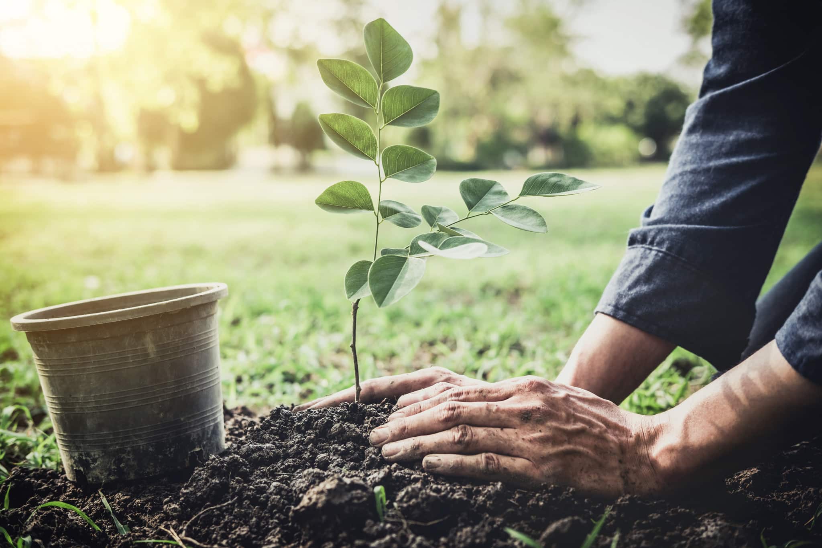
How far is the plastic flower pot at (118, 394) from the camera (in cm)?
63.0
